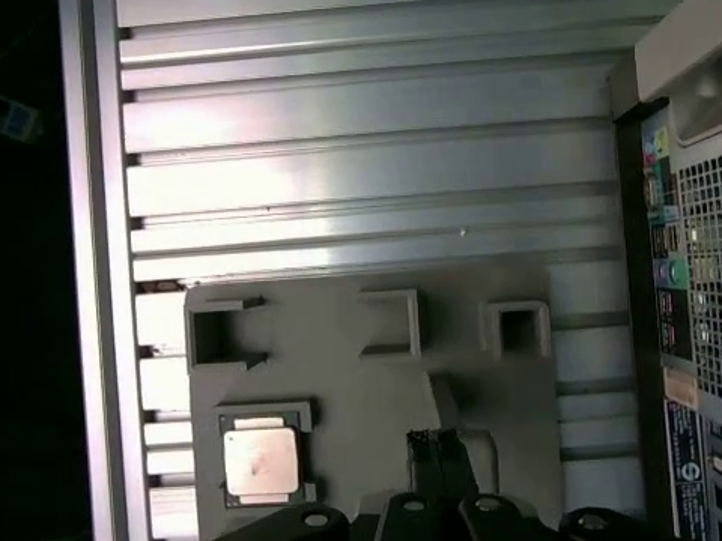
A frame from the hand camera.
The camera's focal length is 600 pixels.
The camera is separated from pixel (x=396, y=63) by 35.9 cm.
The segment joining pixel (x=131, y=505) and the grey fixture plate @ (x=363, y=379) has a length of 16.6 cm.
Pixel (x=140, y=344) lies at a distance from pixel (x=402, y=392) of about 16.4 cm.
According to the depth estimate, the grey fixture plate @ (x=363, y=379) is 35.6 cm from the camera.
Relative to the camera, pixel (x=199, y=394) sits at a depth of 36.6 cm.
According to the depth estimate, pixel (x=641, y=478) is 34.9 cm from the camera.
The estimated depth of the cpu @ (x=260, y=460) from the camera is 34.8 cm.
